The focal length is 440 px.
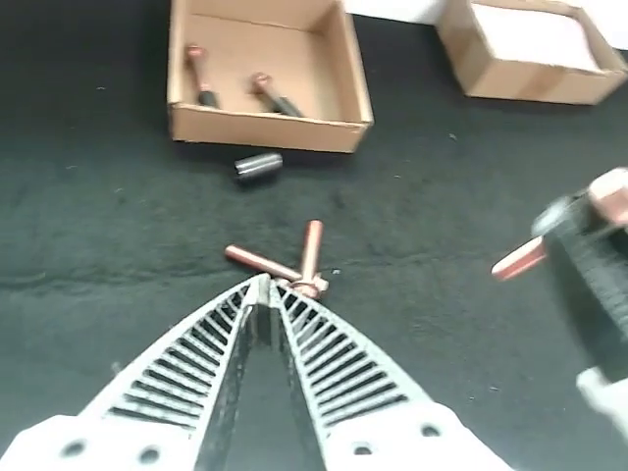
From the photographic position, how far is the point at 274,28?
58.3 cm

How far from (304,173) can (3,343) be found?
293 mm

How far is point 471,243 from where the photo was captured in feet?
1.482

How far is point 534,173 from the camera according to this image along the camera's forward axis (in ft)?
1.771

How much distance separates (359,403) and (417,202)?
0.399m

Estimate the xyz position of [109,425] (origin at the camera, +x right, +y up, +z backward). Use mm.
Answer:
(-36, -34, -79)

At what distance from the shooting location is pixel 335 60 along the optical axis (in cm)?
54.0

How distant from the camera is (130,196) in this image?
1.309 ft

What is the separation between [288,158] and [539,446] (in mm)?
342

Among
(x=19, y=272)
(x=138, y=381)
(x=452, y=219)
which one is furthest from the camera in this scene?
(x=452, y=219)

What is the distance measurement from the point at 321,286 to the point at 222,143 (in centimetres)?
19.0

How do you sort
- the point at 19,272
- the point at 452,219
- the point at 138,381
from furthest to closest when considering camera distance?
the point at 452,219 > the point at 19,272 > the point at 138,381

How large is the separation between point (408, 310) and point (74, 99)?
0.393 metres

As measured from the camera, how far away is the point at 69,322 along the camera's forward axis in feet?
1.057

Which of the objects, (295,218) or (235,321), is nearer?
(235,321)

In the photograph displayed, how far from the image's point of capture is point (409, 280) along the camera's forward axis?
41.0 centimetres

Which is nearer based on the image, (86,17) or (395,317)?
(395,317)

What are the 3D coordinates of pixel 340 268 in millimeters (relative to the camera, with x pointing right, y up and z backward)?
(22, -32, -404)

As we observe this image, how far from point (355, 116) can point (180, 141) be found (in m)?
0.184

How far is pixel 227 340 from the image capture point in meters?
0.109

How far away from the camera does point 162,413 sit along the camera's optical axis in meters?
0.087

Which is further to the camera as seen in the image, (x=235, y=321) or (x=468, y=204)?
(x=468, y=204)

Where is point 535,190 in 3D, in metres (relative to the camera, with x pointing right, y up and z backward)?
(0.257, 0.049, -0.520)
